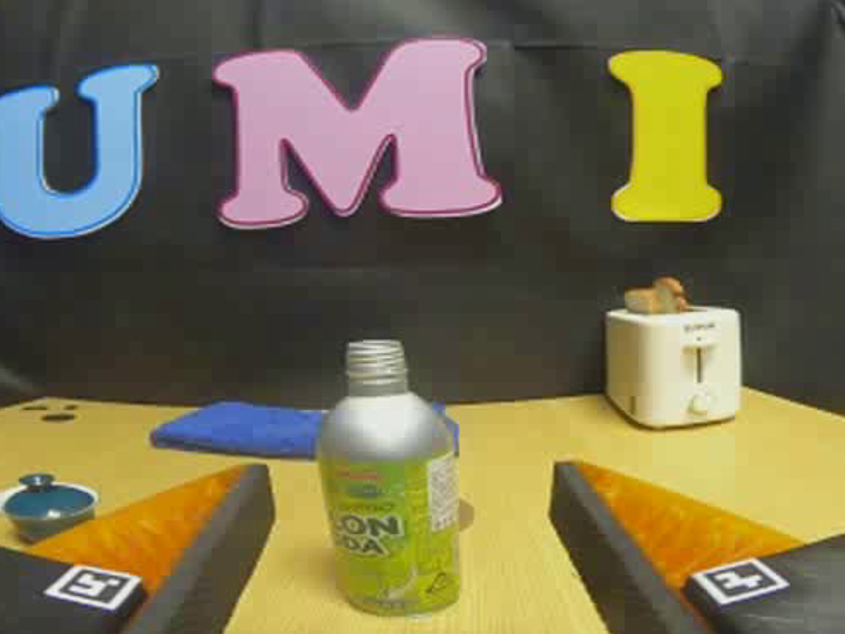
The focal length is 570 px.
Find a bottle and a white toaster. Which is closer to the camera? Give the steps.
Bottle: at (386, 484), depth ≈ 23.8 cm
White toaster: at (673, 362), depth ≈ 55.2 cm
Depths: 23.8 < 55.2
Closer to the camera: bottle
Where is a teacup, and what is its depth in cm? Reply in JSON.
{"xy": [49, 505], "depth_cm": 31.5}
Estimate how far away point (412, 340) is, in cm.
74.9
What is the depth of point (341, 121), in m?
0.696
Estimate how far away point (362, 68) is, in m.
0.687
